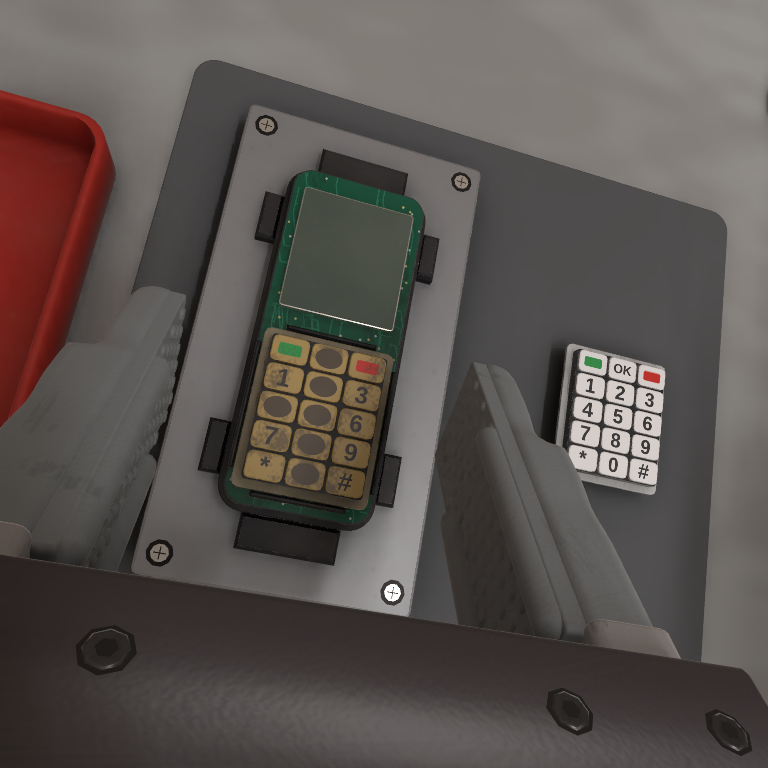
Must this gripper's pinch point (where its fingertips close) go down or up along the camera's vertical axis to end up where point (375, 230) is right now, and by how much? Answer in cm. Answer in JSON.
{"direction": "up", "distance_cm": 4.8}

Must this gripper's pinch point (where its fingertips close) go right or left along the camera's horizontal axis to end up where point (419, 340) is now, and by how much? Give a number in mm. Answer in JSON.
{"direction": "right", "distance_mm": 26}

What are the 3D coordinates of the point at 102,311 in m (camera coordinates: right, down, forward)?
(-0.092, -0.024, 0.216)

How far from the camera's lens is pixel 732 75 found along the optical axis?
0.30 meters

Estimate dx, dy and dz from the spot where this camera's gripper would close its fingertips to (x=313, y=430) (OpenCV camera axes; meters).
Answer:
(-0.006, 0.014, 0.039)

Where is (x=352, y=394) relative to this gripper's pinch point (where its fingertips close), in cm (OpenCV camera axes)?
(0.5, 0.4, 4.2)

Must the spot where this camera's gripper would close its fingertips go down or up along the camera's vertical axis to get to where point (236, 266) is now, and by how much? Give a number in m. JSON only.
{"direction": "up", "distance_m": 0.037}

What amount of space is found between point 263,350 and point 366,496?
5.3 centimetres

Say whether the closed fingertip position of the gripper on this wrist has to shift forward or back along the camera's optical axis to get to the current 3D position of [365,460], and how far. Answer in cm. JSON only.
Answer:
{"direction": "forward", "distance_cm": 3.9}

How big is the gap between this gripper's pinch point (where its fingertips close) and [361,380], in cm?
4.5

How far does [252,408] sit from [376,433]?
3.7cm

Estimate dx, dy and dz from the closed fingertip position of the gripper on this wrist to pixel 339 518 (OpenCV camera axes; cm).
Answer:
(0.2, 4.0, 4.0)

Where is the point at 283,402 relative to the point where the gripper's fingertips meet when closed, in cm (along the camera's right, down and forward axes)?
(-1.4, 0.6, 3.7)

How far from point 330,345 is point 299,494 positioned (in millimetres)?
45

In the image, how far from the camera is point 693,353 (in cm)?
26.1

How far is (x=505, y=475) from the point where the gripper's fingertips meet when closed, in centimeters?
5.4

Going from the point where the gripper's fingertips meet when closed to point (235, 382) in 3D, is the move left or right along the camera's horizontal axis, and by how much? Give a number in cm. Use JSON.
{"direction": "left", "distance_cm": 3.1}

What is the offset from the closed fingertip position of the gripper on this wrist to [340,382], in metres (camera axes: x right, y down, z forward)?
(0.002, 0.000, 0.042)

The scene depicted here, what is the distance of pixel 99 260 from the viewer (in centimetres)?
21.8

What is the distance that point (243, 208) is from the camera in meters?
0.22
